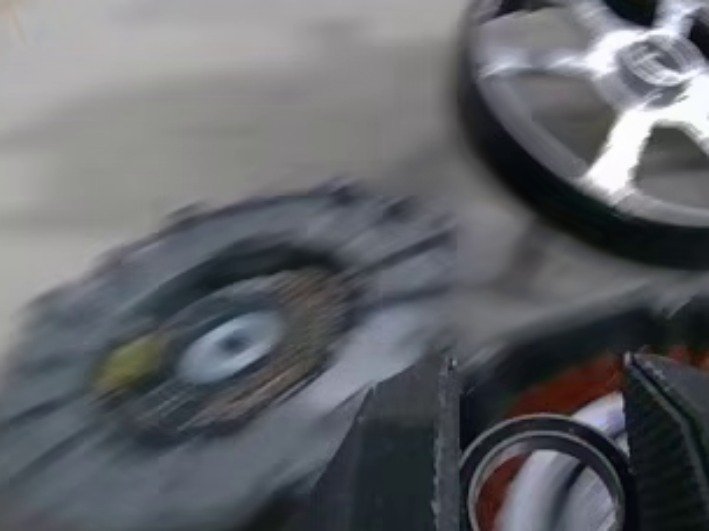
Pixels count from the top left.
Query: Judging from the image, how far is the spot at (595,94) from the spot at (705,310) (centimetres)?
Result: roughly 6.1 cm
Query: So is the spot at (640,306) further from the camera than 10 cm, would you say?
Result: yes
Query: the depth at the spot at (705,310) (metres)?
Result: roughly 0.148 m
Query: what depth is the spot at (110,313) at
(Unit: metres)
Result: roughly 0.168 m
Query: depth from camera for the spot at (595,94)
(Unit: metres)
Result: roughly 0.190 m
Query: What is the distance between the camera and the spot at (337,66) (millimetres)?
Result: roughly 239 mm
